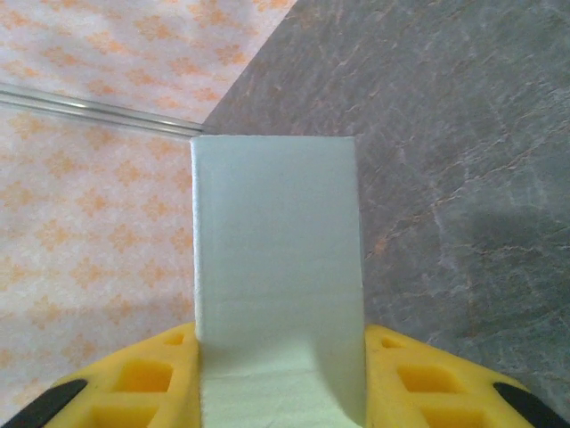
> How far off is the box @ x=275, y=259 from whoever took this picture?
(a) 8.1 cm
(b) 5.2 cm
a
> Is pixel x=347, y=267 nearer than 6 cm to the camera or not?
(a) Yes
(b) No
b
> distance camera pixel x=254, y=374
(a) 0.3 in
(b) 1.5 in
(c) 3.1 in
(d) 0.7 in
c
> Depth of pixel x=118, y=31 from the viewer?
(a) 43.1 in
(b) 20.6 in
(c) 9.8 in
b
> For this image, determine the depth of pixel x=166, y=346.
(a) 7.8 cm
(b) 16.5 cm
a
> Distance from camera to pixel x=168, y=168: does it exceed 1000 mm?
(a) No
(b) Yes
a
